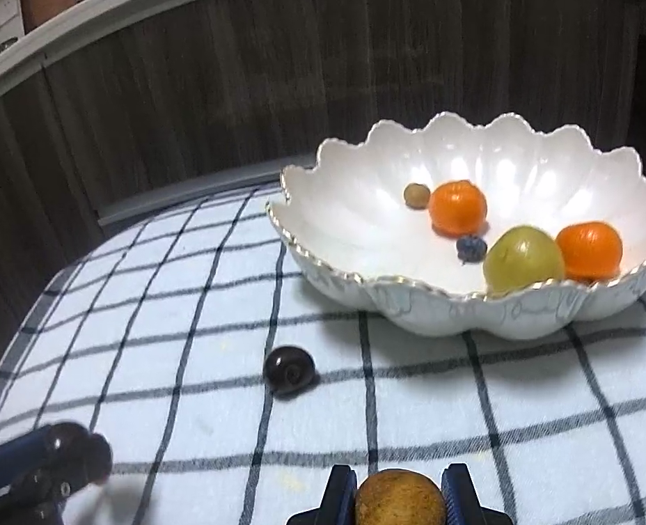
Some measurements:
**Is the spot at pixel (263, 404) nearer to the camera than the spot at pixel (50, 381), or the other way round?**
The spot at pixel (263, 404)

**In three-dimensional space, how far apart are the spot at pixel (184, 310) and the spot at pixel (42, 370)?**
14.0 cm

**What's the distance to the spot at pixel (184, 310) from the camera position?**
31.9 cm

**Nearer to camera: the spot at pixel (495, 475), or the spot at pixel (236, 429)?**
The spot at pixel (495, 475)

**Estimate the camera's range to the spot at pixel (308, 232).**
29.9 cm

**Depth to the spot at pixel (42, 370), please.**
29.7 cm

